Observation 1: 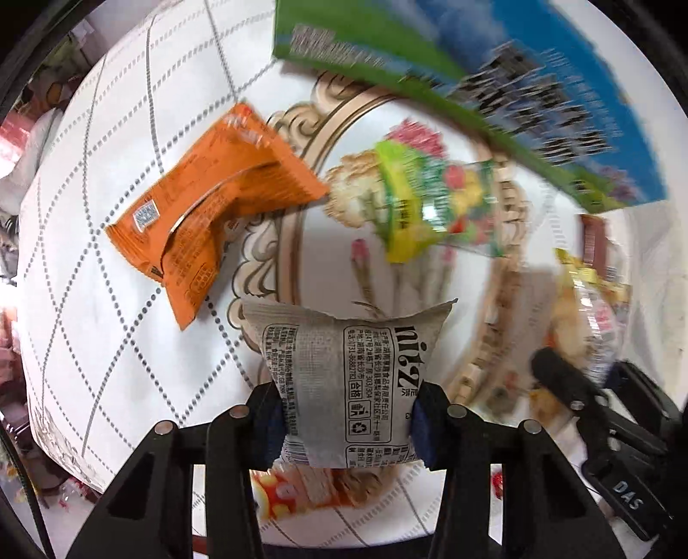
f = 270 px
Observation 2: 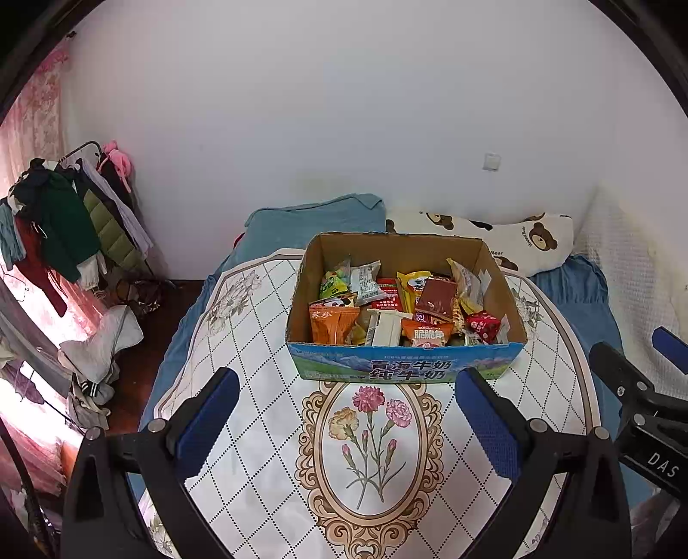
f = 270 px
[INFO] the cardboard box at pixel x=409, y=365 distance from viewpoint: 338 millimetres.
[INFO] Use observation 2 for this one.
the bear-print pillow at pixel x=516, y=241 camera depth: 1035 millimetres.
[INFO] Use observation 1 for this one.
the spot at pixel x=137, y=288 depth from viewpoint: 125 millimetres.
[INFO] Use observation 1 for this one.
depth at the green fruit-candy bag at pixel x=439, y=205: 167 millimetres.
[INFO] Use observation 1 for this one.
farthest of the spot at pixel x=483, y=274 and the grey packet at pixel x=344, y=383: The spot at pixel x=483, y=274.
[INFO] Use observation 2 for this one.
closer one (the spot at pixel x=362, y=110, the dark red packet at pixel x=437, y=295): The dark red packet at pixel x=437, y=295.
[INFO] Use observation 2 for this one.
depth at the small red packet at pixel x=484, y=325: 397 millimetres.
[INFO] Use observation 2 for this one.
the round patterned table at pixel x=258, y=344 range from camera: 439 millimetres.
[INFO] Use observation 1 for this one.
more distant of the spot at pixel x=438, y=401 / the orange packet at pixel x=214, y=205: The orange packet at pixel x=214, y=205.
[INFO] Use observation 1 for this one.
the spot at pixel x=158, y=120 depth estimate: 114 millimetres.
